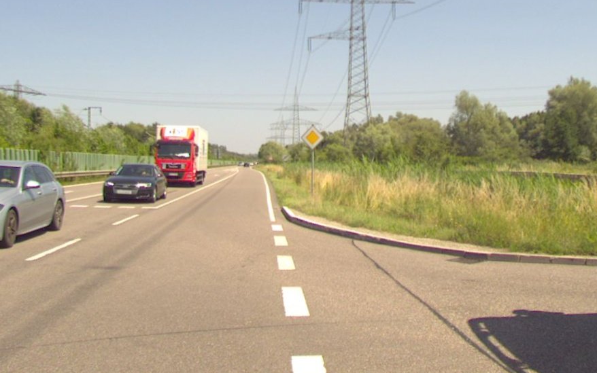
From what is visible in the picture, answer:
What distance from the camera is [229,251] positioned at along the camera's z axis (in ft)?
39.8

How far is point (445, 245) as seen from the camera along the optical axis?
1258cm

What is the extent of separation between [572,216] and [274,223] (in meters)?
8.16

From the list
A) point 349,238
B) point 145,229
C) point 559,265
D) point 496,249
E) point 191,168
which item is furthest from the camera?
point 191,168

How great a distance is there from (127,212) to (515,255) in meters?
13.6

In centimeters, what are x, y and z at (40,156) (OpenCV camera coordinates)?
(-1417, -164, 3799)

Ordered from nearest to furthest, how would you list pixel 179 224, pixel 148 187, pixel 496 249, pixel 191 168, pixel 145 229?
pixel 496 249 → pixel 145 229 → pixel 179 224 → pixel 148 187 → pixel 191 168

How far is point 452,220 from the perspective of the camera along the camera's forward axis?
554 inches

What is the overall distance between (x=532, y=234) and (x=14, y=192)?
927 cm

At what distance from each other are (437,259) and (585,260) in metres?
2.34

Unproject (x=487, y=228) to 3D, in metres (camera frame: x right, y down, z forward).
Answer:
(3.47, 0.74, 12.35)

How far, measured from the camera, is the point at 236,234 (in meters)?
15.2

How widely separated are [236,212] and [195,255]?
36.2ft

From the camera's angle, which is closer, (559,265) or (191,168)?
(559,265)

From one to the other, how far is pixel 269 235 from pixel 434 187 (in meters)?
4.99

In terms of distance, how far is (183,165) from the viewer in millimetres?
39486

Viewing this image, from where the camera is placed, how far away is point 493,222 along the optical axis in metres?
12.5

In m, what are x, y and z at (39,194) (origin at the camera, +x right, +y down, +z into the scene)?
(-4.99, 0.14, 13.41)

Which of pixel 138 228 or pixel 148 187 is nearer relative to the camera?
pixel 138 228

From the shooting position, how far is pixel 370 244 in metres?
13.4

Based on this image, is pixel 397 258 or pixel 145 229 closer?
pixel 397 258

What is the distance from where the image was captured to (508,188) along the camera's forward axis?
54.3ft

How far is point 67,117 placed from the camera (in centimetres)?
6039
